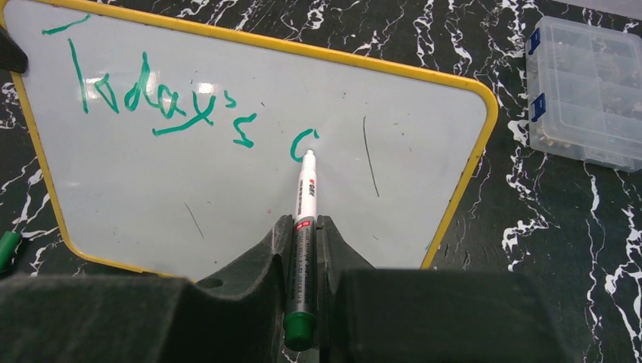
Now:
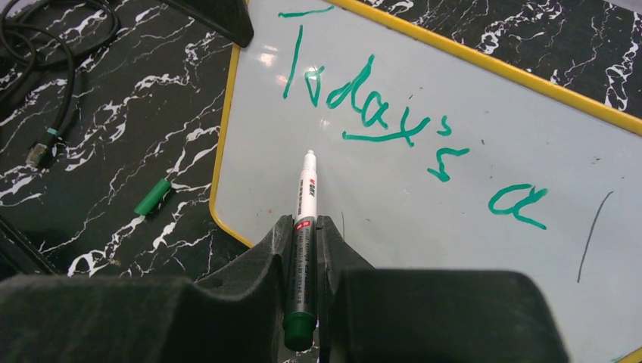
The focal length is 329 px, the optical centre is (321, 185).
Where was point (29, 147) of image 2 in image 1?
out of view
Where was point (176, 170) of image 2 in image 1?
[25, 218]
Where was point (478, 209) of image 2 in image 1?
[285, 162]
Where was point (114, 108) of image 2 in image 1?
out of view
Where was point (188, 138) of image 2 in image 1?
[31, 182]
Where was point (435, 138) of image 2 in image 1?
[227, 112]
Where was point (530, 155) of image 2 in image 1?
[300, 104]
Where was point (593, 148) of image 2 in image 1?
[338, 86]
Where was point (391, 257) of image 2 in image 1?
[243, 228]
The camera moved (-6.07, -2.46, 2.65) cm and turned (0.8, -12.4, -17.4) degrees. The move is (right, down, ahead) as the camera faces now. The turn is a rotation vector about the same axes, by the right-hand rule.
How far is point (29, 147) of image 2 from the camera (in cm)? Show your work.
Match in image 1: out of view, so can't triangulate
Depth ~ 36.1 cm
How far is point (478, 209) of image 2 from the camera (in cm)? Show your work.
Match in image 1: (285, 162)
Lens distortion: small
Without the rotation = (285, 162) rotated by (-0.8, 12.4, 17.4) degrees = (363, 168)
Parallax in x = 363 - 478 = -115 px
Pixels from centre = 363 - 321 = 42 px
Depth = (focal length * move right - pixels from centre * move ahead) / parallax = (329 * (-6.07) - 42 * 2.65) / (-115) = (-1997.03 - 111.3) / (-115) = -2108.33 / (-115) = 18.3 cm
